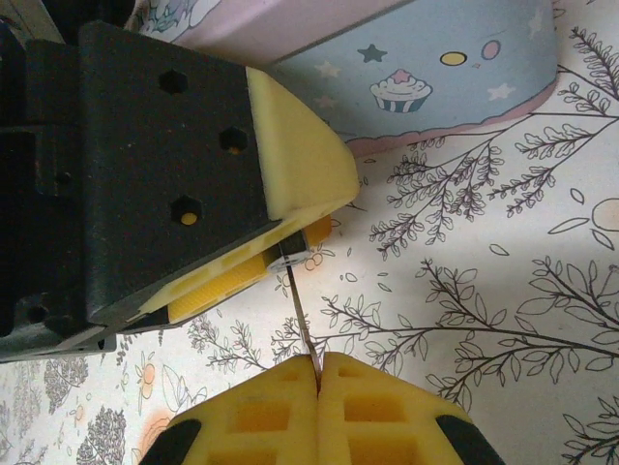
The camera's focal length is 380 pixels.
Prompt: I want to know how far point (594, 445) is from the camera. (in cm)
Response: 8.4 centimetres

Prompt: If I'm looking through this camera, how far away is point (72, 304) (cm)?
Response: 6.6 centimetres

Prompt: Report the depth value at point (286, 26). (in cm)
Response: 8.3 centimetres

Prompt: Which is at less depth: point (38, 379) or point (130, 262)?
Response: point (130, 262)

